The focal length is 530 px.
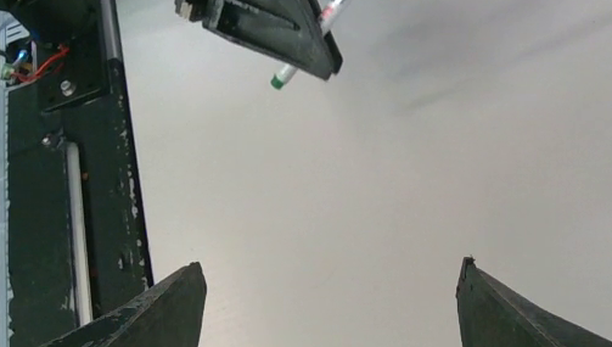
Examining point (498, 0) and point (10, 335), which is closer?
point (10, 335)

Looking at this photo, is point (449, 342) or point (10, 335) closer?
point (449, 342)

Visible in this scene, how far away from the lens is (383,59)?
46.4cm

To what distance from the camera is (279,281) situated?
0.393 m

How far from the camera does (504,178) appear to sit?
0.388 meters

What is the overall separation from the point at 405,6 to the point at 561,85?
6.19 inches

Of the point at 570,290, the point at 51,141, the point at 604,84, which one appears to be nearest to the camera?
the point at 570,290

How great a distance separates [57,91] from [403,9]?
0.337 metres

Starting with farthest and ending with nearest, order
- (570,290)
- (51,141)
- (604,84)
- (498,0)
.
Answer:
(51,141), (498,0), (604,84), (570,290)

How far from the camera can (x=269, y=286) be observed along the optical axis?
392 mm

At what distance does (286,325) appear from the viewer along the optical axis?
375 mm

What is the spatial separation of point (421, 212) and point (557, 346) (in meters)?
0.308

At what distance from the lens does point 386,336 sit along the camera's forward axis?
1.164 feet

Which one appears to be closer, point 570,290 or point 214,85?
point 570,290

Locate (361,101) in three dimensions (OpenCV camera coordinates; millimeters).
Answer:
(48, -60, 450)

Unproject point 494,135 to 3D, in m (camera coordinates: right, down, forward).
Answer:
(0.147, -0.029, 0.405)

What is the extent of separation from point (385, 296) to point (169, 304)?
274 mm

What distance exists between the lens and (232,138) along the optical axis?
46.3 cm

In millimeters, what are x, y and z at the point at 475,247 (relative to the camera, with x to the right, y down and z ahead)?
(122, 53, 369)

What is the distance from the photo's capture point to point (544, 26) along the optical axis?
1.446ft

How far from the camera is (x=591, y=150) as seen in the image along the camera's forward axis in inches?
15.01

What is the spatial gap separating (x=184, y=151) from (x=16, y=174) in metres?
0.163

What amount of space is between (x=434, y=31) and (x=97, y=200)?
0.329 m
